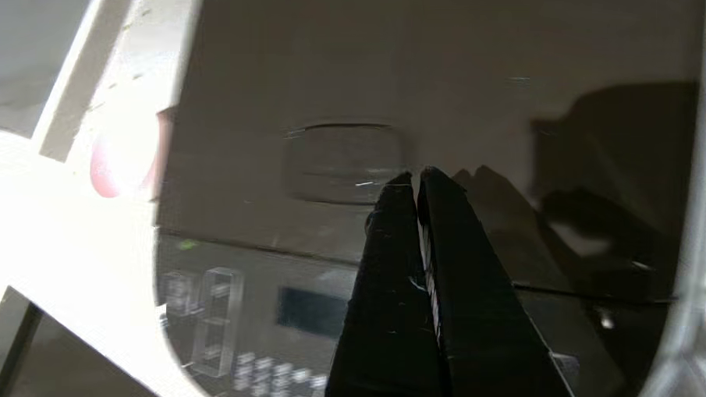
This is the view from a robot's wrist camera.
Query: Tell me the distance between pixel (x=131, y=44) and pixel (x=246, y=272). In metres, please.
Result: 0.584
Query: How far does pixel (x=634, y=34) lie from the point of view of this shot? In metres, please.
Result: 0.158
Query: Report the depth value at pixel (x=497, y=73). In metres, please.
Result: 0.177
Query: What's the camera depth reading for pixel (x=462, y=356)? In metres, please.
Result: 0.076
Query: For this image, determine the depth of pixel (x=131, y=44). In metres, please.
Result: 0.697
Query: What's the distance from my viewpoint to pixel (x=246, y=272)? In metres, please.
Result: 0.225
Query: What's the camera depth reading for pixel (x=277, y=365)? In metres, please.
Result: 0.208
